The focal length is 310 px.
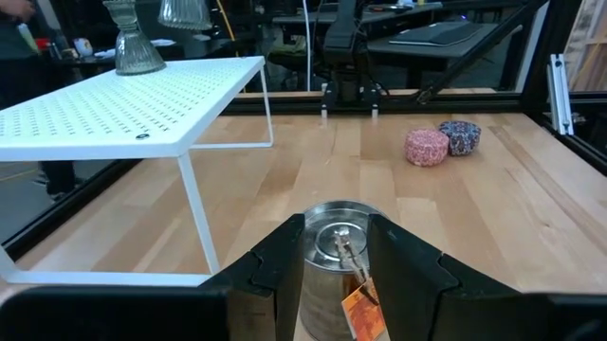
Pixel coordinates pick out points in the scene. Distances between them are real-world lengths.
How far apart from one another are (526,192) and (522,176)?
4.3 cm

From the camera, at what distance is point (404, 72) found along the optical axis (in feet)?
3.451

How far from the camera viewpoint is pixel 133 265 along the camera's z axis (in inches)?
13.01

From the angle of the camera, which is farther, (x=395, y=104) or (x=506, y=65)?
(x=506, y=65)

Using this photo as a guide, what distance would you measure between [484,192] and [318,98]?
42.9 cm

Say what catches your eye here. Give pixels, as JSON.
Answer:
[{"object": "tin can", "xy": [338, 248]}]

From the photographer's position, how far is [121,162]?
51.3 cm

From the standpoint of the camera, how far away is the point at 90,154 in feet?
0.748

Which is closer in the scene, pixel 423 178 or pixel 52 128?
pixel 52 128

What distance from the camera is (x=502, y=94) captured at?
0.668 meters

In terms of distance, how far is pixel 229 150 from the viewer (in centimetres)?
56.2

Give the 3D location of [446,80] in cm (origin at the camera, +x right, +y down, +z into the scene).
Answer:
(29.7, -20.0, 64.8)

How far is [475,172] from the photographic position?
44.7 centimetres

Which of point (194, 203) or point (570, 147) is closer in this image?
point (194, 203)

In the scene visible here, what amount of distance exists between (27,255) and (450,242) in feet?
1.584

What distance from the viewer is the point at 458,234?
34.1 cm

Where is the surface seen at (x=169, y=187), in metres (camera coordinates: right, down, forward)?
(-0.208, 0.020, 0.466)

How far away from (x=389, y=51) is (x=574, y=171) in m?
0.718
